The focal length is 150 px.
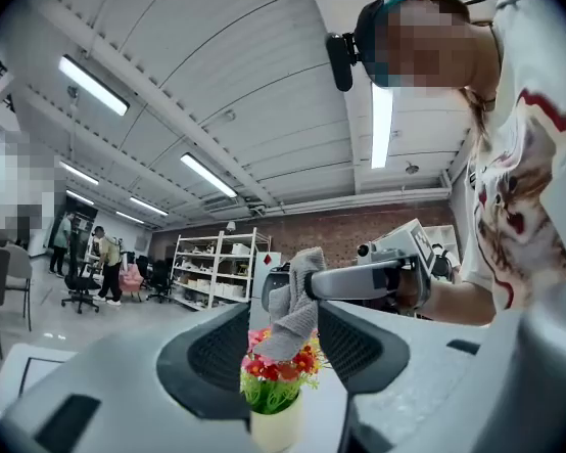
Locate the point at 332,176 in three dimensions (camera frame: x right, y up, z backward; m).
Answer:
(0.943, 0.959, -2.794)

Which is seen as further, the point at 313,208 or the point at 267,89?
the point at 313,208

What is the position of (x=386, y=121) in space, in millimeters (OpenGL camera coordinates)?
(1069, 1096, -1236)

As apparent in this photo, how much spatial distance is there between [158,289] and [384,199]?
20.240ft

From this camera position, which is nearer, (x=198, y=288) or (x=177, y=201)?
(x=198, y=288)

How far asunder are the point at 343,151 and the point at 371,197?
3.526 ft

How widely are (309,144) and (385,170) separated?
4.866ft

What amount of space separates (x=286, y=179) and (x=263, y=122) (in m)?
1.321

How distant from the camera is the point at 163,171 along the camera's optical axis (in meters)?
2.870

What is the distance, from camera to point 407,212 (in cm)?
257.8

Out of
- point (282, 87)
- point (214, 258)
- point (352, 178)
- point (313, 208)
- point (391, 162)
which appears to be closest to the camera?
point (282, 87)

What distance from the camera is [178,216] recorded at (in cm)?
487.7

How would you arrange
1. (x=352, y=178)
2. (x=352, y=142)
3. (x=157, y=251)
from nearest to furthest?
(x=352, y=142) < (x=352, y=178) < (x=157, y=251)

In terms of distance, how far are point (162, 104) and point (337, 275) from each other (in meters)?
2.496

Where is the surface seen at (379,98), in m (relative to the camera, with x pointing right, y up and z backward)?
(0.888, 1.187, -1.043)

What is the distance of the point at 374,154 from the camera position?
1694mm

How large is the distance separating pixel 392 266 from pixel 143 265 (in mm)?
6762

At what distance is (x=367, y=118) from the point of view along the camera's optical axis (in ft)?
5.171

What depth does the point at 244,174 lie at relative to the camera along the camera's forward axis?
2826 mm

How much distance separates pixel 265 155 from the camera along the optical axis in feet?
8.121

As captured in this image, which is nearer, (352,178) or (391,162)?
(391,162)

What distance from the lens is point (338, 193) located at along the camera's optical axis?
3.325m

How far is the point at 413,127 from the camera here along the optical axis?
1.501 m
